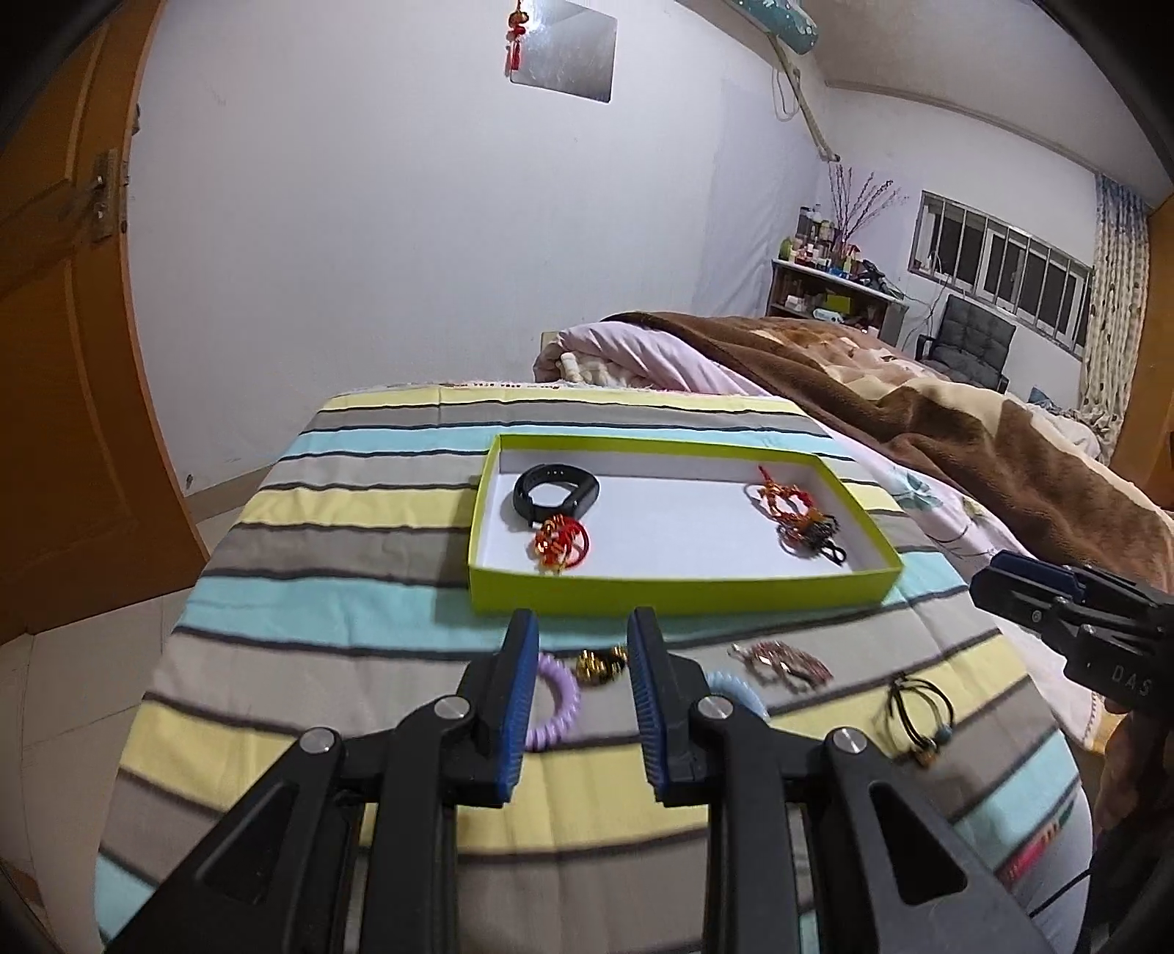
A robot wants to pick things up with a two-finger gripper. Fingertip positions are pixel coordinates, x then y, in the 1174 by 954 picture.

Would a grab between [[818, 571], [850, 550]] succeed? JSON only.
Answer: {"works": false, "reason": "slips"}

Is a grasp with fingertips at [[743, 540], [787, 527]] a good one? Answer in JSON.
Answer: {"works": false, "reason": "misses"}

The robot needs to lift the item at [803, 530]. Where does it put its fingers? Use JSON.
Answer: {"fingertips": [[791, 508], [815, 556]]}

